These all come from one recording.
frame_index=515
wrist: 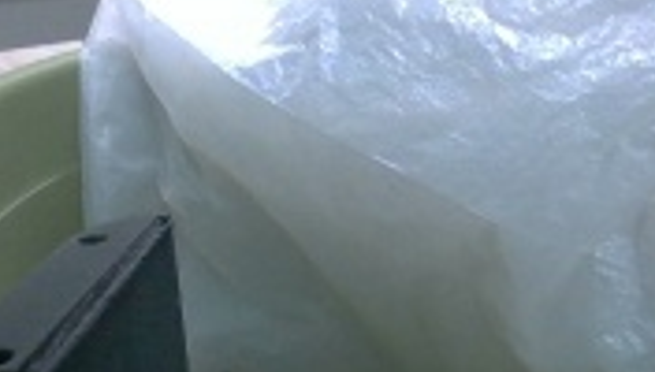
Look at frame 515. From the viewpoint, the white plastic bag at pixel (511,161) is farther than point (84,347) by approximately nine centimetres.
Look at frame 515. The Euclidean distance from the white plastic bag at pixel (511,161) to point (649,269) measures four centimetres.
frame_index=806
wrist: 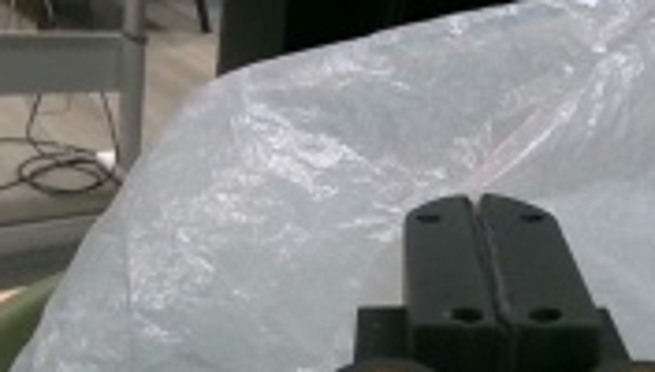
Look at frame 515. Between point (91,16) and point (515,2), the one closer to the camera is point (515,2).
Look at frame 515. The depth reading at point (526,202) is seventeen centimetres.
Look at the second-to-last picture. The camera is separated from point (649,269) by sixteen centimetres.
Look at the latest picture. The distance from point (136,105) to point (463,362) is two hundred thirteen centimetres.
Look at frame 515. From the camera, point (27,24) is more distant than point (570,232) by one hundred seventy-nine centimetres.
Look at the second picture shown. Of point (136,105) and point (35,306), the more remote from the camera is point (136,105).
